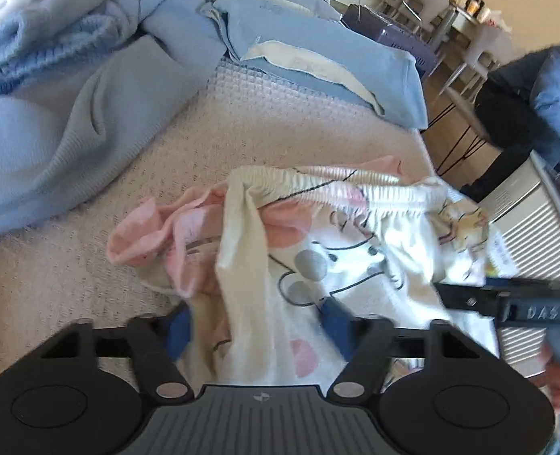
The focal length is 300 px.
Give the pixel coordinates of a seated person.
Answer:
[559,96]

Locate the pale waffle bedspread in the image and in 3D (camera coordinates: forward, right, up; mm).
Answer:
(48, 285), at (127, -126, -31)

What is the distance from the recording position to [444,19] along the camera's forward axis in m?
1.73

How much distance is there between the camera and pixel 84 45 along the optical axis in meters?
0.17

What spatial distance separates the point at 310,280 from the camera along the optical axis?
0.512 ft

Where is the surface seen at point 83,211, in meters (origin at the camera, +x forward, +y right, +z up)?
(0.150, -0.115, 0.010)

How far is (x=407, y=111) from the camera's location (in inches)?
11.98

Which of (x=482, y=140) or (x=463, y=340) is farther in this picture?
(x=482, y=140)

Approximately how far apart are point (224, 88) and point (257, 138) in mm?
58

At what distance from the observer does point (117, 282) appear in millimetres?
143

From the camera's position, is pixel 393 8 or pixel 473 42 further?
pixel 393 8

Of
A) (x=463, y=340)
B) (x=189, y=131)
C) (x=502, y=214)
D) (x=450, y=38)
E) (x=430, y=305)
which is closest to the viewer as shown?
(x=463, y=340)

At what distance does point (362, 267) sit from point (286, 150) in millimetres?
106

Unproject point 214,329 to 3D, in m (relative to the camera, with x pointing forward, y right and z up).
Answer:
(0.135, -0.031, -0.048)

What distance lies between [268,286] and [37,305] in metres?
0.13

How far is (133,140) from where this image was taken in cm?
17.1

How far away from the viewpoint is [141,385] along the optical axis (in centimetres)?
6.0

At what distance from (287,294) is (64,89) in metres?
0.21

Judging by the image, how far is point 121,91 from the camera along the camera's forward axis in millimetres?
170
